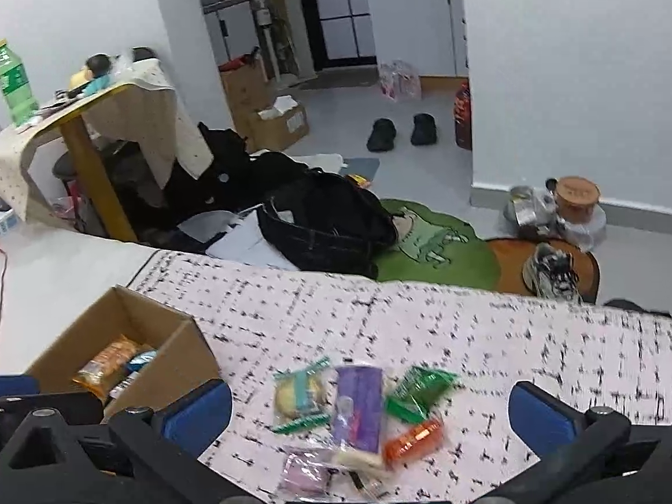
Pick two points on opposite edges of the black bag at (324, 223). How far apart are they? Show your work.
Real size ≈ 34.3 cm
Edges: (275, 191), (375, 256)
Apparent size = sqrt((375 - 275)^2 + (256 - 191)^2) = 119 px
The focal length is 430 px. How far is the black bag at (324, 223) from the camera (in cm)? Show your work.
Distance = focal length * real size / apparent size = 430 * 34.3 / 119 = 123.9 cm
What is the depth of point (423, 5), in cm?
205.8
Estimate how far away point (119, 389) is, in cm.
38.7
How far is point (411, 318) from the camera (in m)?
0.46
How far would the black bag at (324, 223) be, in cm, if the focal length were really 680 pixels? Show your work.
Distance = focal length * real size / apparent size = 680 * 34.3 / 119 = 196.0 cm
